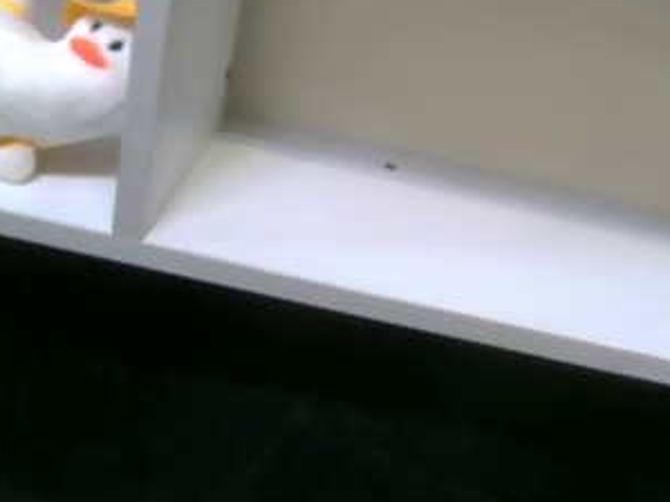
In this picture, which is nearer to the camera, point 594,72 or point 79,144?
point 79,144

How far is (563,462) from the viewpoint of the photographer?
0.381 m

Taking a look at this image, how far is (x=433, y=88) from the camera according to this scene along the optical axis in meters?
0.465

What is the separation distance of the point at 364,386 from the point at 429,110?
0.183 meters

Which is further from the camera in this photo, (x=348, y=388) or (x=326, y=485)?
(x=348, y=388)

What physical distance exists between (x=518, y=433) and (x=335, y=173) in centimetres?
17.7

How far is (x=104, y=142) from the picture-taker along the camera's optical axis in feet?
1.254

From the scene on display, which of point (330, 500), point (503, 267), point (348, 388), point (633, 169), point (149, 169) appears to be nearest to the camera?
point (149, 169)

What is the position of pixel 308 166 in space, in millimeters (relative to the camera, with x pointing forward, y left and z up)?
(428, 16, 49)

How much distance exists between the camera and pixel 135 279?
447 millimetres

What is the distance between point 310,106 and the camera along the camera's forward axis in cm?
47.5

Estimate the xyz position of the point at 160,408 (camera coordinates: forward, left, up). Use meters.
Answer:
(0.351, 0.084, -0.076)

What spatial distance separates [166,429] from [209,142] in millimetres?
169

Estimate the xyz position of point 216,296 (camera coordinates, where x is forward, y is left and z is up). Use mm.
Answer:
(450, 73, -28)

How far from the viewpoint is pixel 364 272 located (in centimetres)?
33.3

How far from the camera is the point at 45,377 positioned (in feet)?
1.157

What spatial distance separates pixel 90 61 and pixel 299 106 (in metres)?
0.178

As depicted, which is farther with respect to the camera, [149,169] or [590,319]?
[590,319]

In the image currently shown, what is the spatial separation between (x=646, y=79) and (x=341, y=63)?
0.189 meters

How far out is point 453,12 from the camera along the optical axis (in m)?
0.443

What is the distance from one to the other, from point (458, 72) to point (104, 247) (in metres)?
0.254

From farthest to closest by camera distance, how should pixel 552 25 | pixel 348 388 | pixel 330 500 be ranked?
pixel 552 25
pixel 348 388
pixel 330 500

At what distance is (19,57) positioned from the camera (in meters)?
0.313
